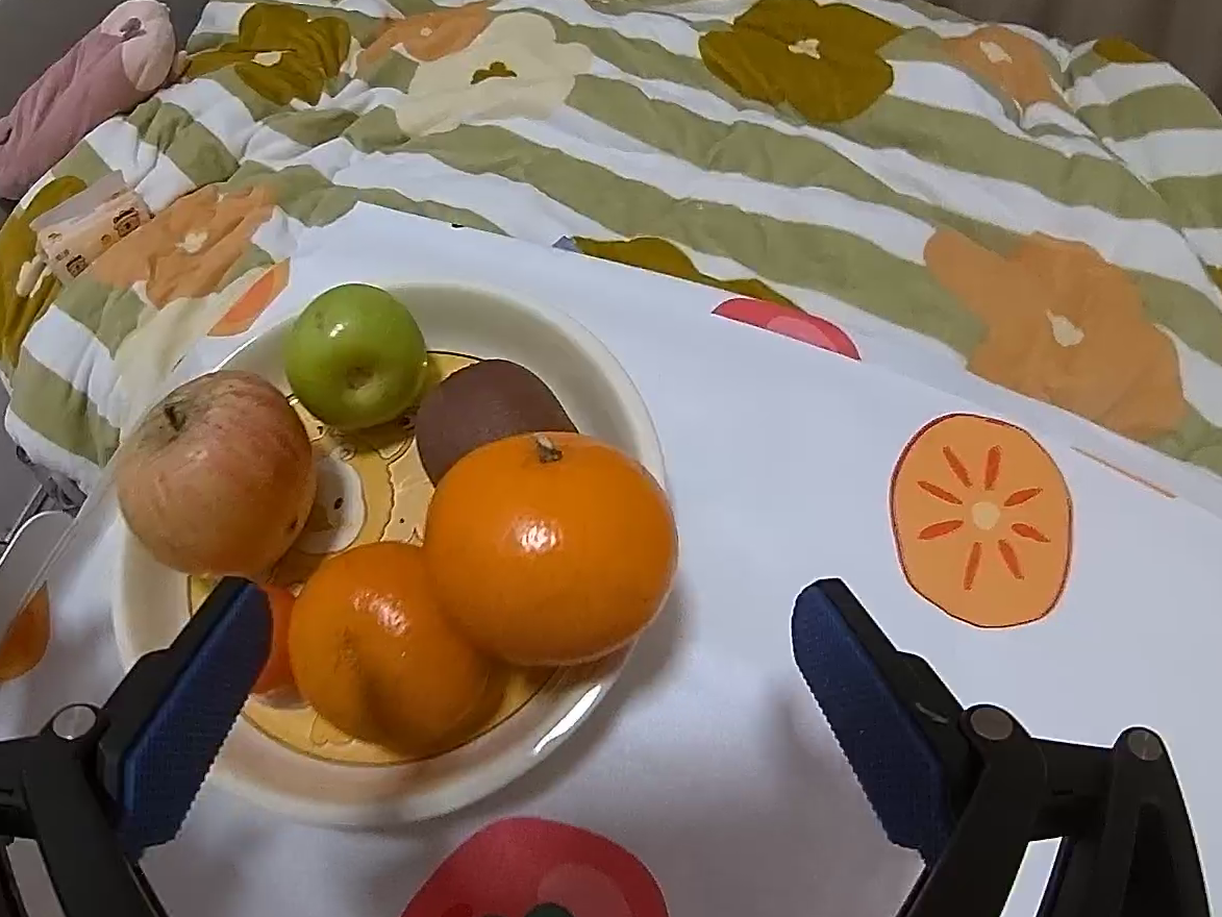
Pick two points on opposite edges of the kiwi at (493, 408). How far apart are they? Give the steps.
Physical size: about 4.4 cm
Endpoints: (416, 438), (549, 387)
Apparent size = sqrt((549 - 416)^2 + (438 - 387)^2) = 142 px
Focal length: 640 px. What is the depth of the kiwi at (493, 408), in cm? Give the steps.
Depth = focal length * physical size / apparent size = 640 * 4.4 / 142 = 19.8 cm
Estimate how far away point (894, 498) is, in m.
0.191
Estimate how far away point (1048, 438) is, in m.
0.188
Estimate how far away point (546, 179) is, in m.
0.614
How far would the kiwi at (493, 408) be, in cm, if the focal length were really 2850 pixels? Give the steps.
Depth = focal length * physical size / apparent size = 2850 * 4.4 / 142 = 88.3 cm
